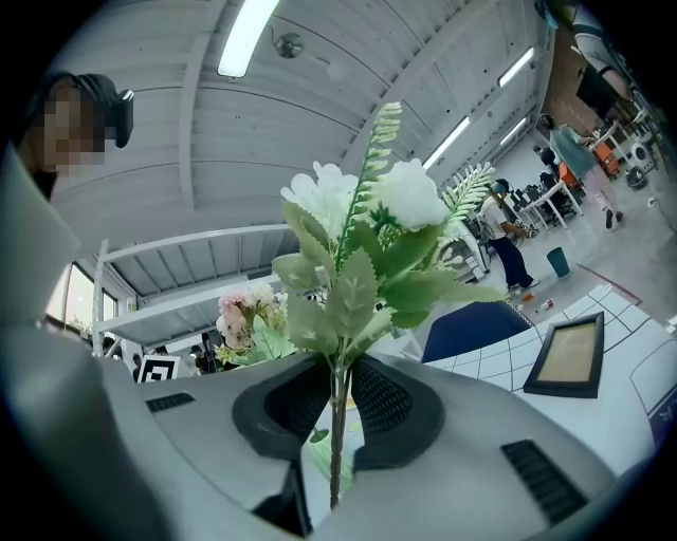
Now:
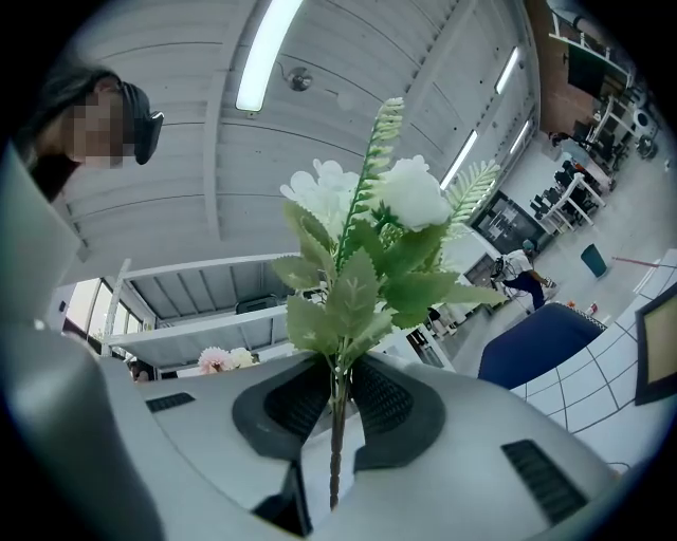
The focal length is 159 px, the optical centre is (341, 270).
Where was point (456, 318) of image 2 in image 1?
hidden
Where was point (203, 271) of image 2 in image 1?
[182, 245]
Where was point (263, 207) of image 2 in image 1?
[241, 175]
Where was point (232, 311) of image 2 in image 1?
[211, 282]
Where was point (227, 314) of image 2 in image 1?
[208, 287]
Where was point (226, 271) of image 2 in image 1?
[205, 244]
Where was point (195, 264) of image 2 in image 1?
[174, 240]
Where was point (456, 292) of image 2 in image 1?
moved
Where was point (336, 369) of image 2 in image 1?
moved
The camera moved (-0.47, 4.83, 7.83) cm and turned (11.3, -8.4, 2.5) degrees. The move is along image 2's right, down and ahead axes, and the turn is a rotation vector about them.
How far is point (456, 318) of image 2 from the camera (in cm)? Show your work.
Same point in image 1: hidden, so can't triangulate
Depth ≈ 404.9 cm
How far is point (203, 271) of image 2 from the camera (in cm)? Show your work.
Same point in image 1: (182, 245)
Lens distortion: too large to triangulate
Depth ≈ 88.0 cm
